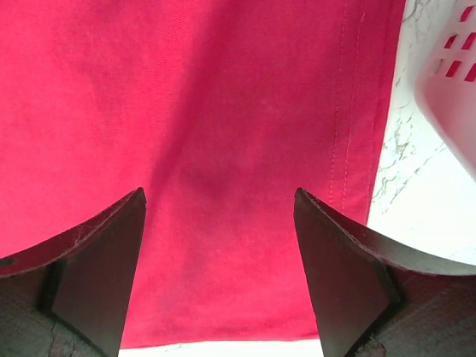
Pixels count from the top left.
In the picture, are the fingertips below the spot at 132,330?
No.
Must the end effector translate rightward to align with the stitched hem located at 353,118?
Yes
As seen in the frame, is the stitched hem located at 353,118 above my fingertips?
Yes.
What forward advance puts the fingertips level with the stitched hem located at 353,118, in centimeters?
3.9 cm or so.
